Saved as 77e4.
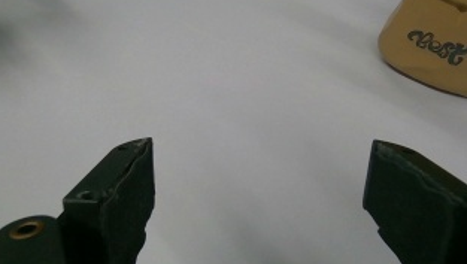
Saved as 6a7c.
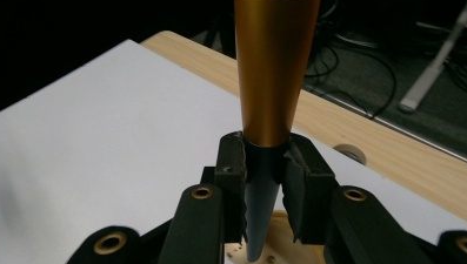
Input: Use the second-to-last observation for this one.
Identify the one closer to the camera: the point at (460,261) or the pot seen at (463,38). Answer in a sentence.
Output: The point at (460,261) is closer.
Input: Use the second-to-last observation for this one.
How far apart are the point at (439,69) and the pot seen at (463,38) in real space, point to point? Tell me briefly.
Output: Close to 2.3cm.
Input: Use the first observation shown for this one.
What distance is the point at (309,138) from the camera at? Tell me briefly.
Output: About 19.6cm from the camera.
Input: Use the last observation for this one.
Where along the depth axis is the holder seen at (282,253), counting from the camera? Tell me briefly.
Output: Roughly 25.8cm from the viewpoint.
